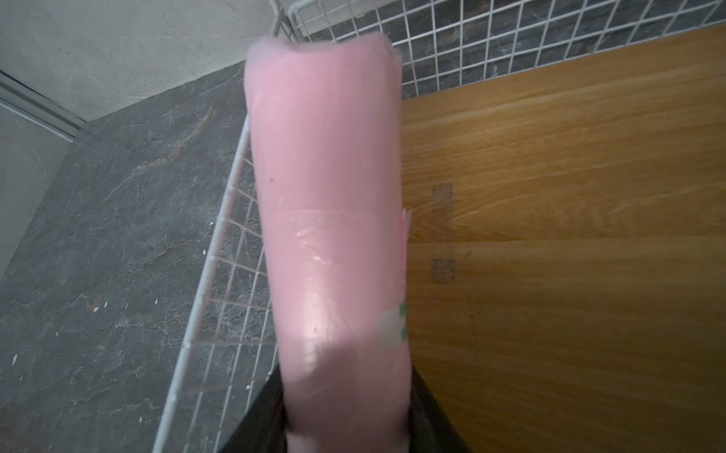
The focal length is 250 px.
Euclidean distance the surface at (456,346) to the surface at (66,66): 59.1 cm.
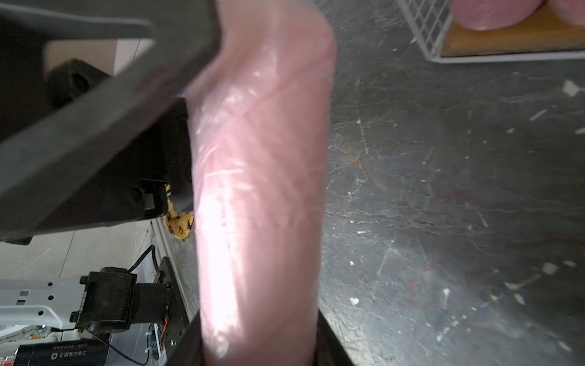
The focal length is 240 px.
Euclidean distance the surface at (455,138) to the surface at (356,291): 13.0 cm.
